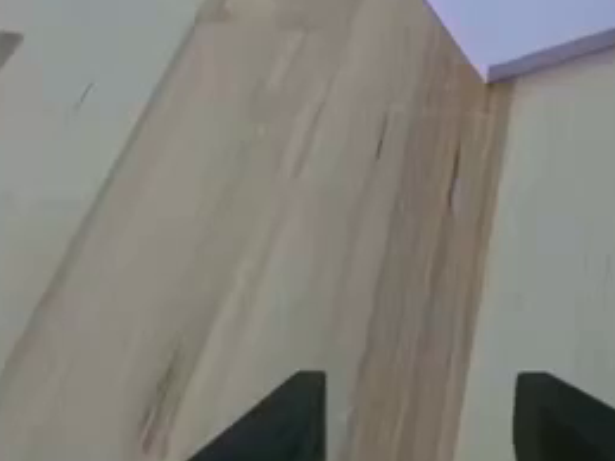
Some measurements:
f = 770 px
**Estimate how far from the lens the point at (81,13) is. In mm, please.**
234 mm.

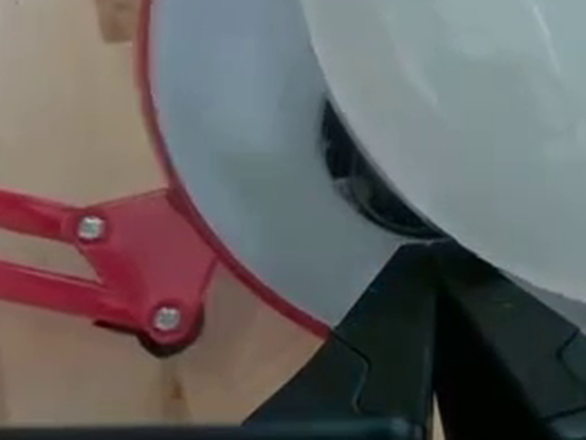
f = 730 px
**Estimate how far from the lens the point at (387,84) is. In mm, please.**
94 mm.

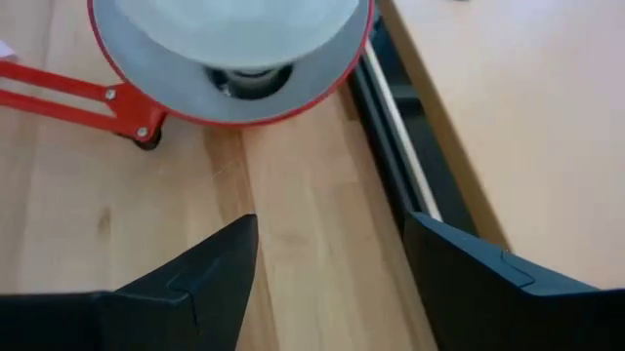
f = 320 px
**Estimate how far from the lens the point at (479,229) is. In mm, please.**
269 mm.

